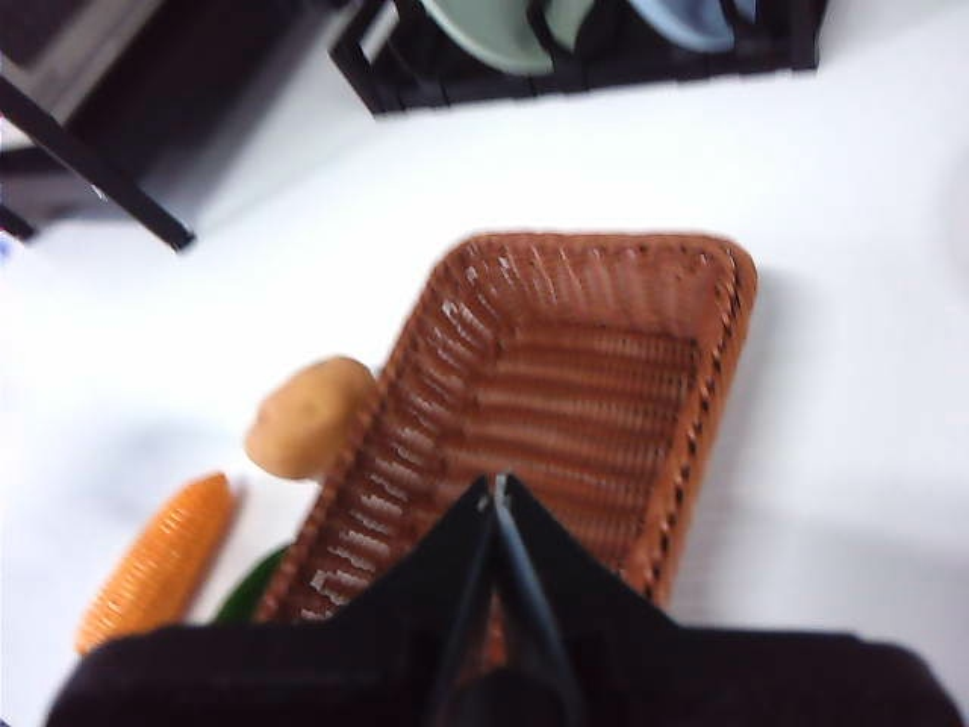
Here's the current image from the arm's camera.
Tapping the orange corn on its right side as the camera sees it: will that move the orange corn away from the tan potato?

Yes

If the tan potato were removed, would the number of items to the right of the gripper, from the camera's view, go down?

No

